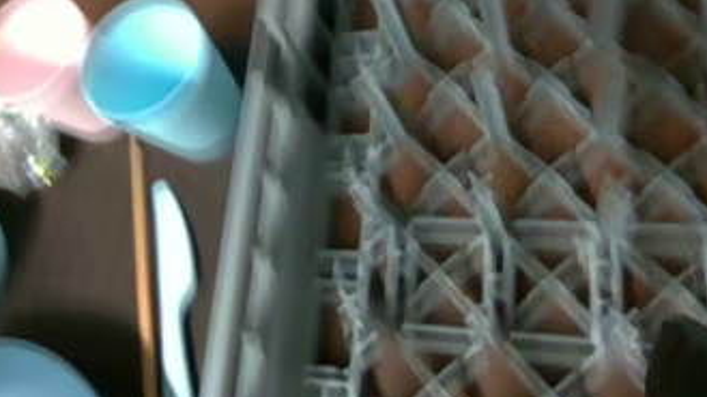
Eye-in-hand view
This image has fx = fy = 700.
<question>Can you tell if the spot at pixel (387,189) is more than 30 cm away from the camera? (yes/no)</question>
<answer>yes</answer>
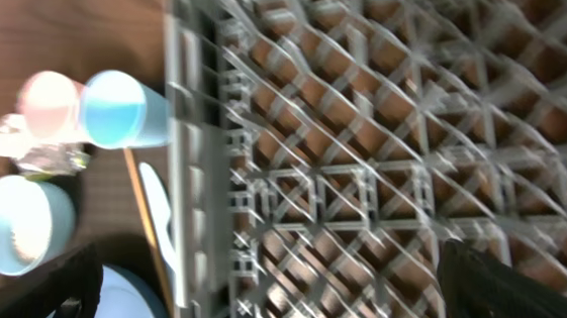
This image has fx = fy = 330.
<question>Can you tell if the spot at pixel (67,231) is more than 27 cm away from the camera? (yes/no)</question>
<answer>yes</answer>
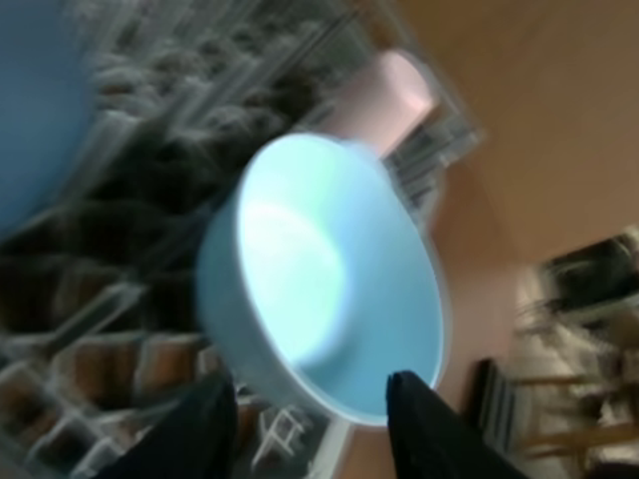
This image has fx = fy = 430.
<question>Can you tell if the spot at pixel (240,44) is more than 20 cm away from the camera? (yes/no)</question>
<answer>yes</answer>
